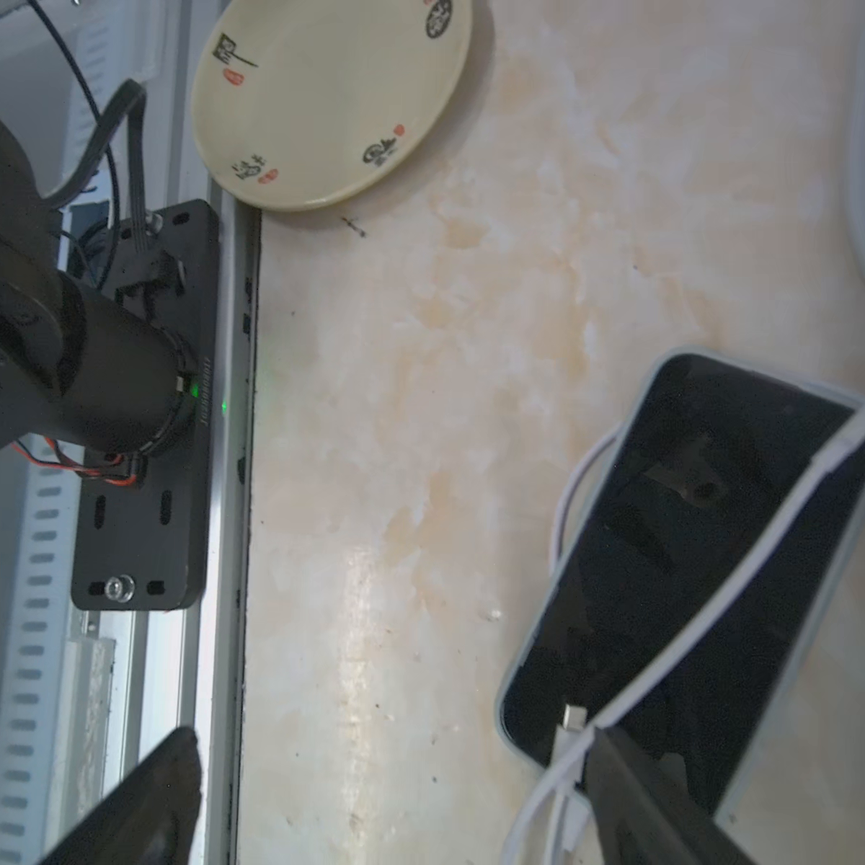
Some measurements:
| fingertips to the phone at 666,584 | 11.7 cm. |
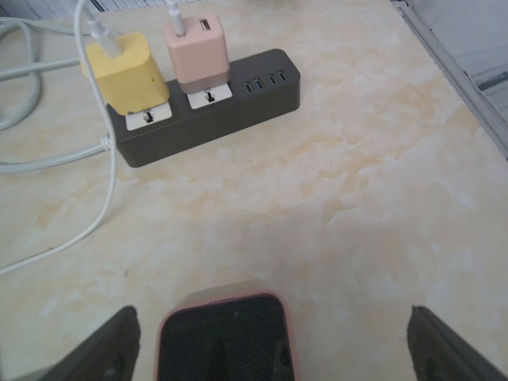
| fingertips to the yellow charger at 125,74 | 15.2 cm. |
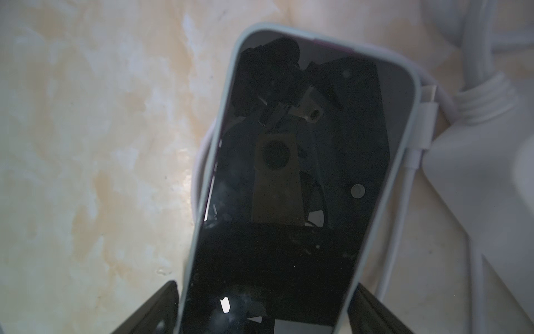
| fingertips to the phone at 289,254 | 2.5 cm. |
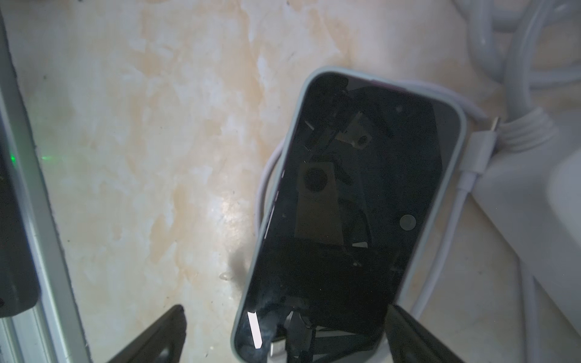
| fingertips to the phone at 351,204 | 5.4 cm. |
